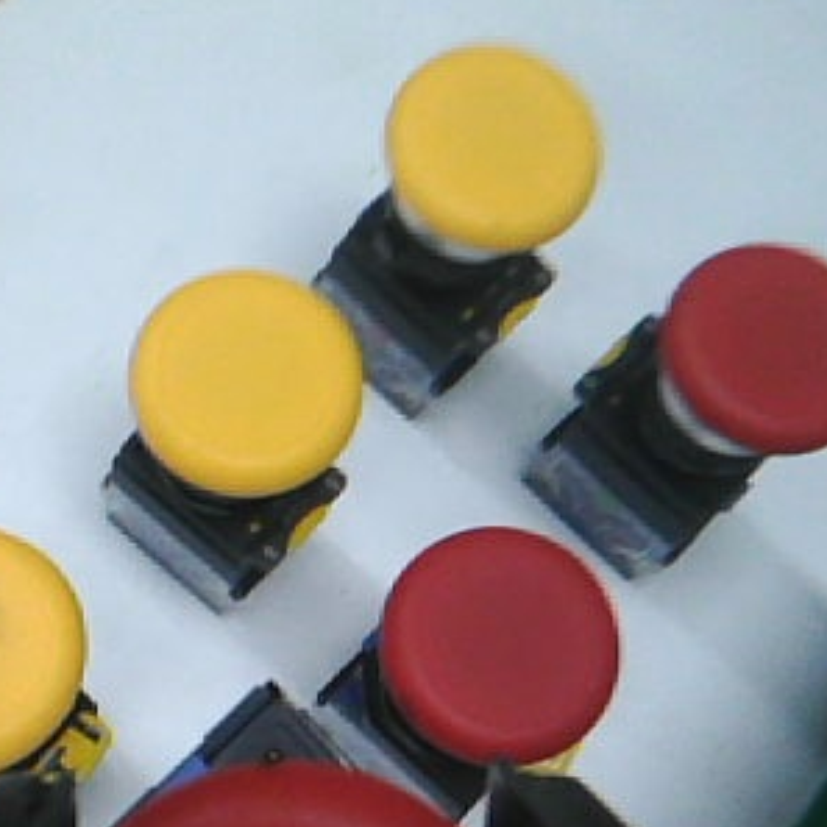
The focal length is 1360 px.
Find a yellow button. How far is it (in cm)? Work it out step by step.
Position in the image: (246, 363)
Opposite edges: (132, 384), (360, 384)
Apparent span = 360 - 132 = 228 px
Real span ≈ 3.7 cm
Distance from the camera = focal length · real span / apparent span = 1360 · 3.7 / 228 = 22.1 cm
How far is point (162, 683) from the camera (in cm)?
28.1
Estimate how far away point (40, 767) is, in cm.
23.9
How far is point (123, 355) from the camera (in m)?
0.300
